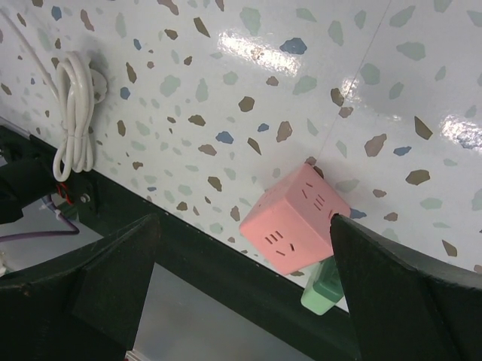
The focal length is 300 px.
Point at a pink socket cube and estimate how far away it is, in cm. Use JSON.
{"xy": [288, 222], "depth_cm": 21.8}
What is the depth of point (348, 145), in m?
0.231
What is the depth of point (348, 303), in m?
0.123
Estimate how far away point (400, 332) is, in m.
0.081
